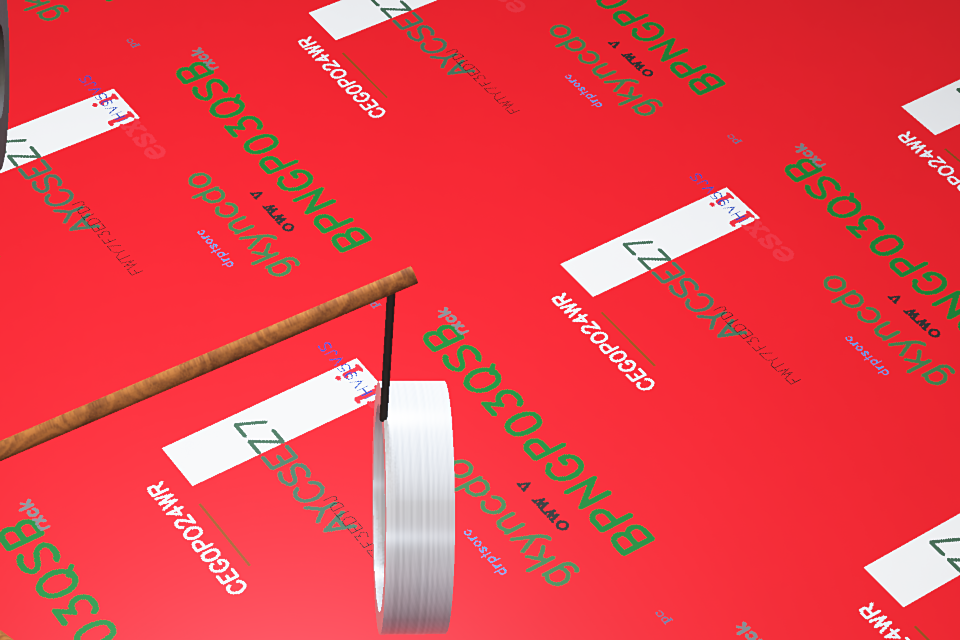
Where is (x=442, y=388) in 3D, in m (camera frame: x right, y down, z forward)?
(-0.014, 0.025, 0.961)

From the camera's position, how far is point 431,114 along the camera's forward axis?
1.472 metres

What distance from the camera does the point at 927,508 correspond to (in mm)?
1294

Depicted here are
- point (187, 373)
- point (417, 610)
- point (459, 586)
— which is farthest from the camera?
point (459, 586)

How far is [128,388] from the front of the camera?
884 millimetres

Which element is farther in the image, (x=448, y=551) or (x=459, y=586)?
(x=459, y=586)

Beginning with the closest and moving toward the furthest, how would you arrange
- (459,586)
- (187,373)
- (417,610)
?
(187,373)
(417,610)
(459,586)

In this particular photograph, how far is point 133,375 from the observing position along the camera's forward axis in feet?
4.333

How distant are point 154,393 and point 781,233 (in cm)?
60.7

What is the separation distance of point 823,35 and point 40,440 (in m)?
0.775

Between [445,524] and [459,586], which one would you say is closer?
[445,524]

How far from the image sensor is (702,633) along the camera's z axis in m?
1.231

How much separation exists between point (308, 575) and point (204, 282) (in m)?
0.199

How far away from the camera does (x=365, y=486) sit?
1280mm

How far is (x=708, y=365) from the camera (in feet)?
4.435

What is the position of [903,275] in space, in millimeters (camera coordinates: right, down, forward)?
(224, -24, 1408)

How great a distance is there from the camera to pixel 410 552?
3.052ft

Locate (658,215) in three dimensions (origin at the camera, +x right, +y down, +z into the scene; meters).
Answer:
(0.096, -0.056, 1.427)

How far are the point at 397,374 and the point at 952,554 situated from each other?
28.7cm

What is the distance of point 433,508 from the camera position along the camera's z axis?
929mm

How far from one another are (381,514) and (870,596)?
333 mm

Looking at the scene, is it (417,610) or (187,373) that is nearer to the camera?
(187,373)

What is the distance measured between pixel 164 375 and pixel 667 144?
2.067 feet
